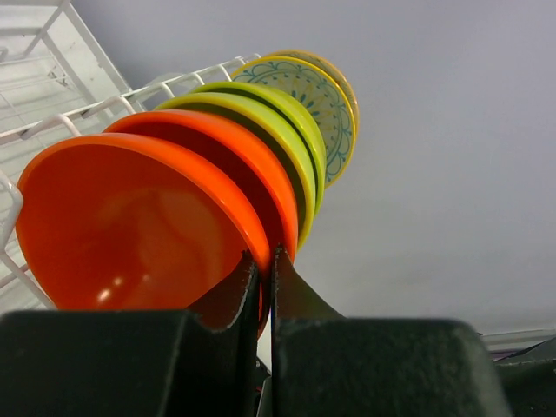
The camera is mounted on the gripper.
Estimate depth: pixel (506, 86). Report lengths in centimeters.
41.9
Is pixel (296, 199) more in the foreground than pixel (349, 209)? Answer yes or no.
Yes.
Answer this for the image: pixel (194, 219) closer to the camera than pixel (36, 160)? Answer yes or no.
No.
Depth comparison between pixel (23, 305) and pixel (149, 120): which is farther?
pixel (23, 305)
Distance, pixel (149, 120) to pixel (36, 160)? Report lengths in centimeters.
4.7
